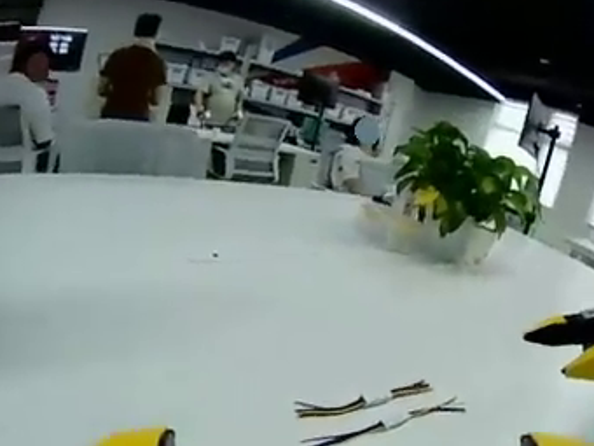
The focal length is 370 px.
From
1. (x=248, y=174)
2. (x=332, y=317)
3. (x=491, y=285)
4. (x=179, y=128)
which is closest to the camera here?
(x=332, y=317)

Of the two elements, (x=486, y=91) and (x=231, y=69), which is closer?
(x=231, y=69)

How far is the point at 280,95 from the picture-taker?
5.36 m

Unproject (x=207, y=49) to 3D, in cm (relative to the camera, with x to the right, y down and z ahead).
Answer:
(-134.9, -248.6, 478.3)

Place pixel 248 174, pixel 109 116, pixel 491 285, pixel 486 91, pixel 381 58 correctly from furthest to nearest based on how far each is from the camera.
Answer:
1. pixel 381 58
2. pixel 486 91
3. pixel 248 174
4. pixel 109 116
5. pixel 491 285

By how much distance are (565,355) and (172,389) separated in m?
0.59

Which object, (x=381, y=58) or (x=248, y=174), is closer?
(x=248, y=174)

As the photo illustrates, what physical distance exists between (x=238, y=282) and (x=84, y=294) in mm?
218

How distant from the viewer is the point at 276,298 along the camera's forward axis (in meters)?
0.49

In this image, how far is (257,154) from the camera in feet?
9.90

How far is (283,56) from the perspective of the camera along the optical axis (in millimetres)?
5502

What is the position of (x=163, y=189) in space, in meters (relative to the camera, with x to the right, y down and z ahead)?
(-0.357, -0.094, 0.937)

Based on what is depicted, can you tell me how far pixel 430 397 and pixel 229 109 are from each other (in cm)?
408.1

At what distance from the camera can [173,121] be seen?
4847mm

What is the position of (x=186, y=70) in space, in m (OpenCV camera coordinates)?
(-1.592, -2.130, 4.693)

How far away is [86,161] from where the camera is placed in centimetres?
97.6

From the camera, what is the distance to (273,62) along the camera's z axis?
5437 millimetres

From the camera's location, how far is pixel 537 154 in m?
2.07

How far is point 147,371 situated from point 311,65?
6086 millimetres

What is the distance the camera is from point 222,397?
288 mm

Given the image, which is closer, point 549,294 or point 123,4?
point 549,294

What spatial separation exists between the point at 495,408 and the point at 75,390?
42.0 cm

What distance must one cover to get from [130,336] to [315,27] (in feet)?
19.88
